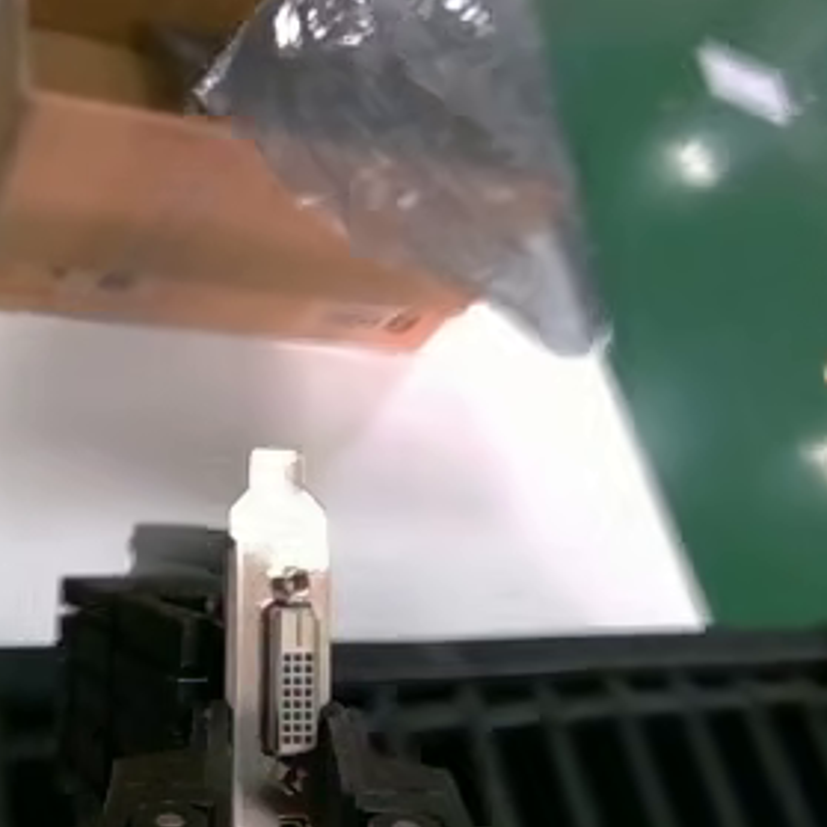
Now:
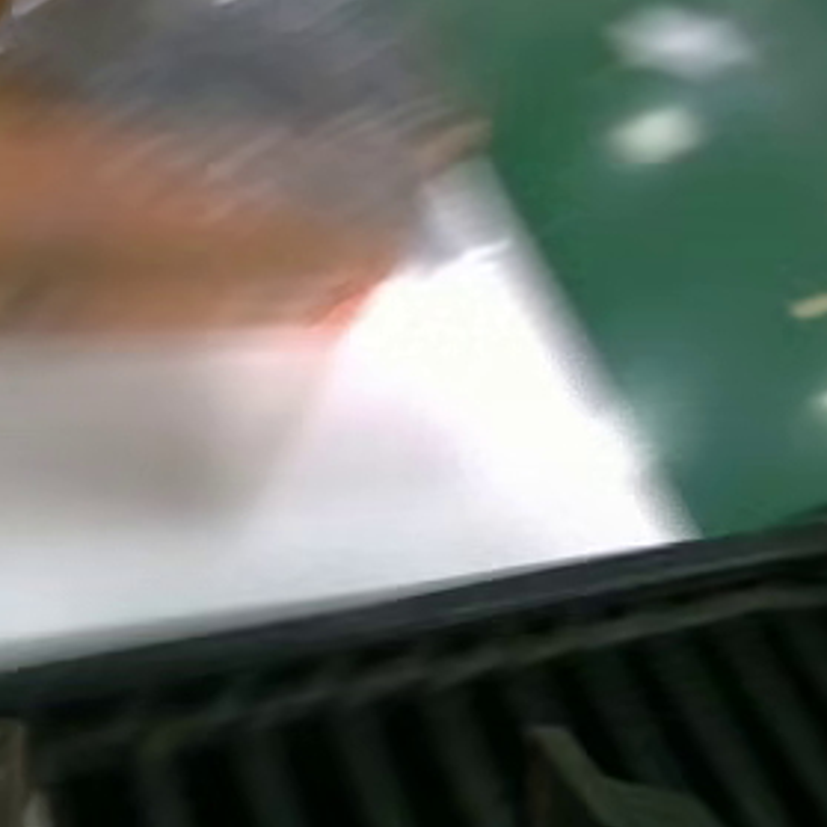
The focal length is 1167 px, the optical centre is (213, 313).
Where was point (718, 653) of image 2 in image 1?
[744, 736]
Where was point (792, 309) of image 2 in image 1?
[808, 370]
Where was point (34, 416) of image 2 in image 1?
[108, 395]
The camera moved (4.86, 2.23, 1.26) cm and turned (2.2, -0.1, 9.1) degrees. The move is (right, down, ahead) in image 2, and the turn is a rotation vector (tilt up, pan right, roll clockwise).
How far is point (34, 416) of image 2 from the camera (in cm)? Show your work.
In image 1: (108, 395)
Lens distortion: small
Without the rotation = (108, 395) rotated by (-2.2, 0.1, -9.1) degrees = (128, 455)
Disparity in x = 128 - 34 = 94 px
Pixels from centre = 128 - 213 = -85 px
Depth = (focal length · move right - pixels from centre · move ahead) / disparity = (1167 · 4.86 - (-85) · 1.26) / 94 = (5671.62 - (-107.1)) / 94 = 5778.72 / 94 = 61.5 cm
